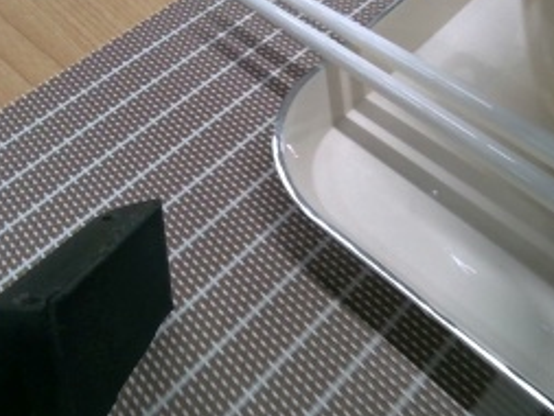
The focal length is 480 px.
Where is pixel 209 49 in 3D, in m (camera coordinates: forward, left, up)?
(0.156, 0.022, 0.052)

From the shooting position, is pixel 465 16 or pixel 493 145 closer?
pixel 493 145

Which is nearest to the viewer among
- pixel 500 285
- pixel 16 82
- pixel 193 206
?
pixel 500 285

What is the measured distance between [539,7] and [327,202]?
0.066m

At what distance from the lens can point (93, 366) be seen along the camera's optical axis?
70mm

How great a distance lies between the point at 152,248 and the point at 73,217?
0.056m

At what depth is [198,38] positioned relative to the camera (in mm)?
159

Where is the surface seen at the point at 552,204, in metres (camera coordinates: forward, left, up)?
(0.115, -0.071, 0.001)

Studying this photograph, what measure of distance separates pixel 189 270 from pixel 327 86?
59 millimetres

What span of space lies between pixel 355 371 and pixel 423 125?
0.069 m

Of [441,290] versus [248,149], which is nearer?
[441,290]

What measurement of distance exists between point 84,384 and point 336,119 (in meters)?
0.091

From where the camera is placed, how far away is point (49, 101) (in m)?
0.152

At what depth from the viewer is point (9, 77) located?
15.9 centimetres

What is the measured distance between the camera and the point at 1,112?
152 millimetres

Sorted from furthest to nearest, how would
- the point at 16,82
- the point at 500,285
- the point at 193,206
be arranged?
the point at 16,82, the point at 193,206, the point at 500,285

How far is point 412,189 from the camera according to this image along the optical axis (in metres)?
0.122

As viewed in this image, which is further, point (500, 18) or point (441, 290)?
point (500, 18)

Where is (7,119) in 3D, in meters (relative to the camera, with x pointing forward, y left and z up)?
(0.151, 0.080, 0.027)

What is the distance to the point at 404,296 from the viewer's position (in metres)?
0.111

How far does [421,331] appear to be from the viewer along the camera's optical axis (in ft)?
0.351

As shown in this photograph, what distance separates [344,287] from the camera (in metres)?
0.114
